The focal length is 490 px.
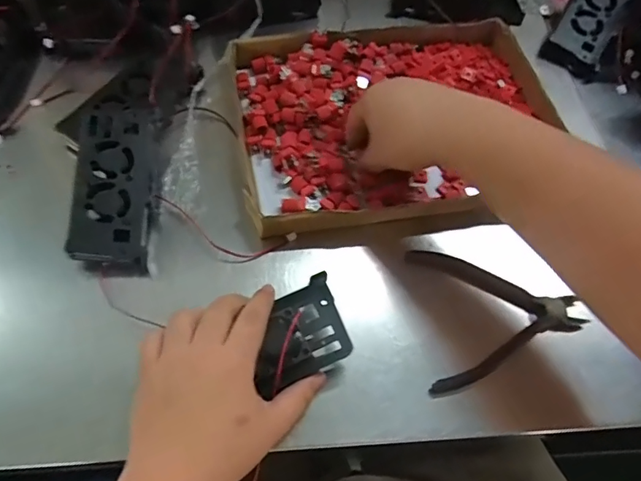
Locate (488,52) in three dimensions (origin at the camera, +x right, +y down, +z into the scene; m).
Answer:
(0.190, -0.213, 0.572)

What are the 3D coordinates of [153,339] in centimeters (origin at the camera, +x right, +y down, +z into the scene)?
(-12.1, 7.2, 35.0)

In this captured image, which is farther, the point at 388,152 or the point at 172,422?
the point at 388,152

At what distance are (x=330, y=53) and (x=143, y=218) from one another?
25.8 cm

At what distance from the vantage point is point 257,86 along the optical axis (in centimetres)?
51.9

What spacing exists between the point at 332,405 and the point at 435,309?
13.5 cm

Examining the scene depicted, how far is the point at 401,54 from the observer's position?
55.4 cm

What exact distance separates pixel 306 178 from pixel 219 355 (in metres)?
0.19

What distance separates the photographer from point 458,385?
0.40 m

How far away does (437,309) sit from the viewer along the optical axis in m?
0.45

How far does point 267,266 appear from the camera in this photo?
1.414 feet

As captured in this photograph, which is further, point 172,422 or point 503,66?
point 503,66

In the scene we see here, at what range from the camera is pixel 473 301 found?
0.45 meters

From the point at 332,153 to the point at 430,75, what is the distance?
15.5 cm

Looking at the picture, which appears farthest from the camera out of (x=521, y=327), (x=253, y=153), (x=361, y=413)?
(x=253, y=153)

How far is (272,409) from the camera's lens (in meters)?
0.34

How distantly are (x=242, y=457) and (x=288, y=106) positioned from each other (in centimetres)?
32.2

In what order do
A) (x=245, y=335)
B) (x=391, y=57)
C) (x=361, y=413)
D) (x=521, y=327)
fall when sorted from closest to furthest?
(x=245, y=335), (x=361, y=413), (x=521, y=327), (x=391, y=57)

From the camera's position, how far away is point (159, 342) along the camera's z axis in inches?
13.66

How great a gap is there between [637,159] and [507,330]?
25.0 cm

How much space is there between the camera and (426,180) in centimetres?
47.7

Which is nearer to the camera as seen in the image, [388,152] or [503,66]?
[388,152]

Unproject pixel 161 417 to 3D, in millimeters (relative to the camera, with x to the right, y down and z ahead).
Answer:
(-103, 114, 312)
